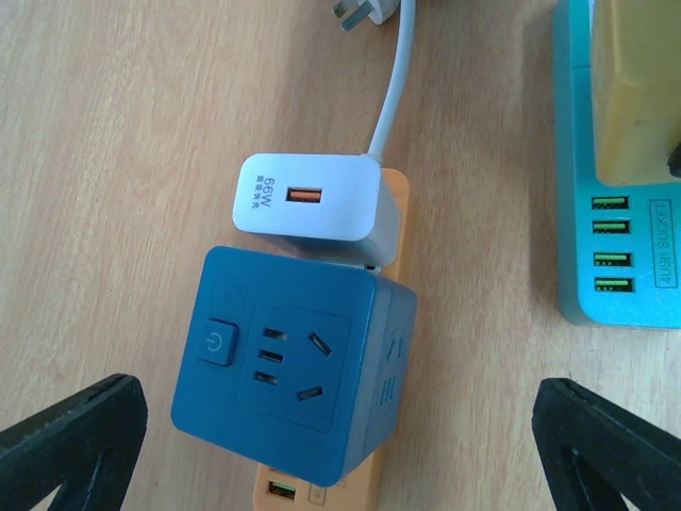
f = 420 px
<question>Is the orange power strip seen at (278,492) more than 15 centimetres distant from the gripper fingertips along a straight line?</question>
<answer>No.</answer>
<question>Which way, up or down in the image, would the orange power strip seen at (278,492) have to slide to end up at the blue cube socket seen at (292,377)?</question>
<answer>Up.</answer>
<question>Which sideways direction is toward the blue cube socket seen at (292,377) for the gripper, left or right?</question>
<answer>Left.</answer>
